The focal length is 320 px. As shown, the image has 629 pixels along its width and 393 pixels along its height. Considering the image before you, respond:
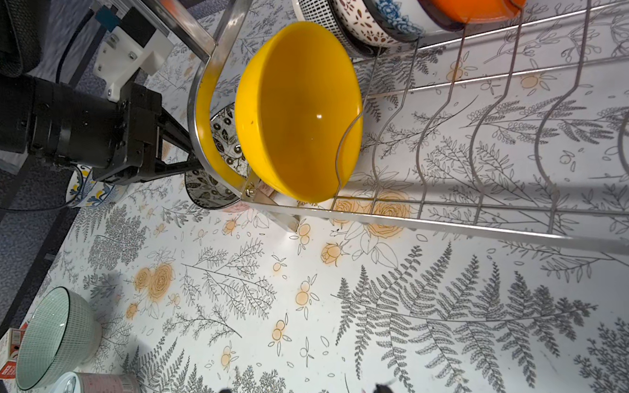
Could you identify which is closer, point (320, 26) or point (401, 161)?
point (320, 26)

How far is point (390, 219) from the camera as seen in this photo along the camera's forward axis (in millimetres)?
253

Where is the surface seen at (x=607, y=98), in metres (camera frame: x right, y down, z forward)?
(0.191, -0.058, 0.223)

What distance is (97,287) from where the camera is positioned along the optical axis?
458 mm

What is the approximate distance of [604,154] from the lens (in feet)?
0.691

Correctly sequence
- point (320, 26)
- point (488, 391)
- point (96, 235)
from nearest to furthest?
point (488, 391) → point (320, 26) → point (96, 235)

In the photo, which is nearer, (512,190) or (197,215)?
(512,190)

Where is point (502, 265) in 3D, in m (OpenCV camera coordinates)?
(0.121, 0.042, 0.211)

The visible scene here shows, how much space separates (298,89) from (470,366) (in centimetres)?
20.5

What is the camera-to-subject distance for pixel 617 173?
0.203 m

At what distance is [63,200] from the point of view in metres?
0.621

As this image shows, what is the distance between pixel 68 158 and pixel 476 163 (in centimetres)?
32.4

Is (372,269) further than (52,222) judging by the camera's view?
No

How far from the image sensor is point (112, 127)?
10.60 inches

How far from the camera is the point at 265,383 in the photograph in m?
0.257

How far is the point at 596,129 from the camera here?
0.219 metres

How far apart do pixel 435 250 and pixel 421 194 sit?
45mm

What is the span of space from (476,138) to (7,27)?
1.098 feet

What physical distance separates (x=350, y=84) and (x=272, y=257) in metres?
0.164

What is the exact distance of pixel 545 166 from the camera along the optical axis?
0.737 feet

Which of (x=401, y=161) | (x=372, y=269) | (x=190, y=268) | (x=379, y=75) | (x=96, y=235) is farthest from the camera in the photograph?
(x=96, y=235)

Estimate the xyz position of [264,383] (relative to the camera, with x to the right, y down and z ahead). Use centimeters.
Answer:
(-4.3, 14.8, 25.8)

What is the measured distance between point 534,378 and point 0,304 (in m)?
0.799
